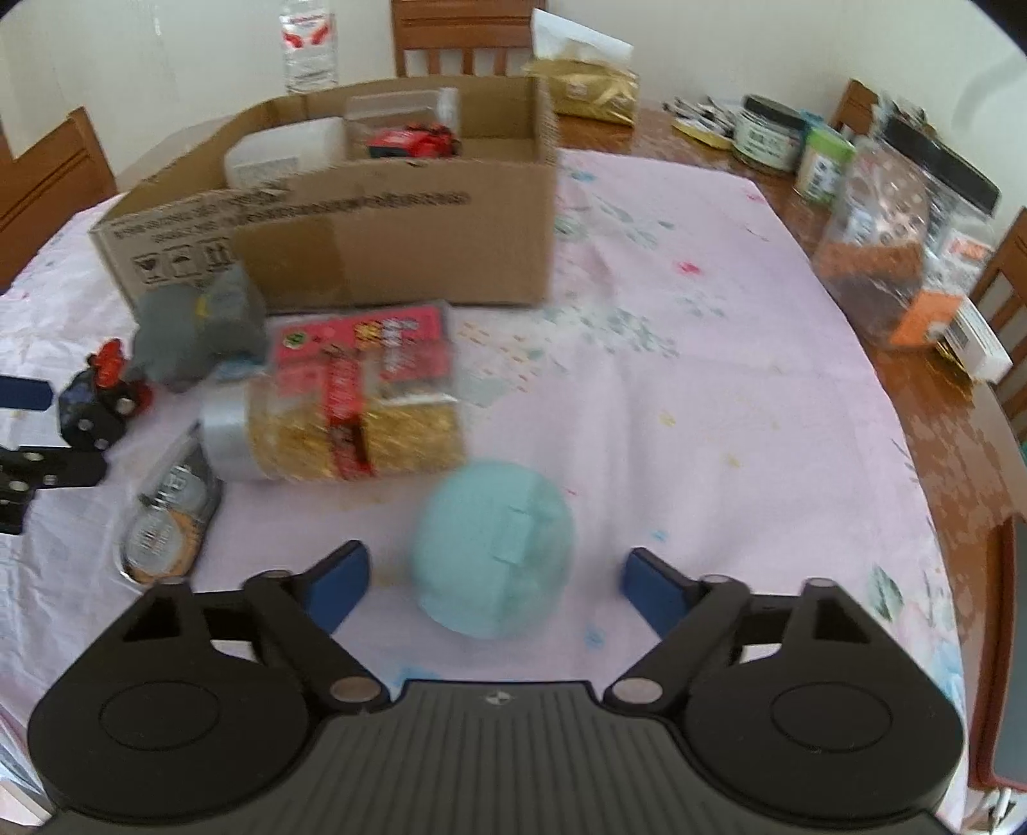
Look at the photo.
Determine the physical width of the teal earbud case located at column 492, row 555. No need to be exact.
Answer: 0.05 metres
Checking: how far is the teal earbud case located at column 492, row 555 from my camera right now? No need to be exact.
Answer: 0.13 metres
